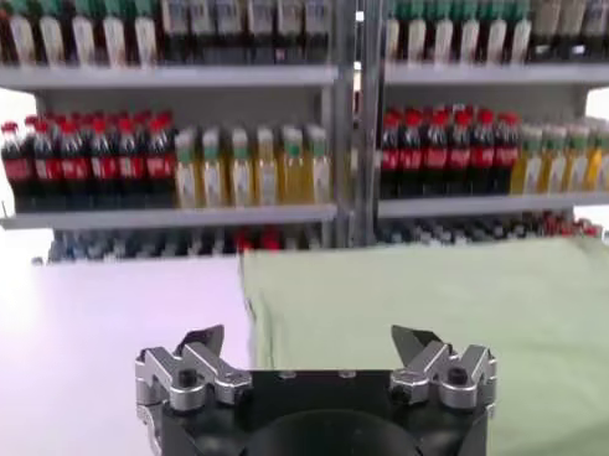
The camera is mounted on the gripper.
Operator: What is the true 3D distance from pixel <520, 32> to the shirt at <470, 335> (centimetres)? A rough figure will do. Say it as you would aloud.
Robot: one hundred four centimetres
Operator: Does the camera see pixel <520, 32> from a shorter distance than the shirt at <470, 335>? (Y/N)
Robot: N
Operator: How far from the camera would you say pixel <191, 91> is (centimetres)? A rough figure will do. Say it as you would aloud.
Robot: one hundred thirty-two centimetres
Operator: Looking at this photo, what's the depth of pixel <375, 312> (centimetres)? A rough figure will do. Say it as you would aloud.
Robot: forty-five centimetres
Operator: What's the depth to pixel <200, 218> (centimetres)? A rough figure will do. Say it as you would aloud.
Robot: one hundred eight centimetres
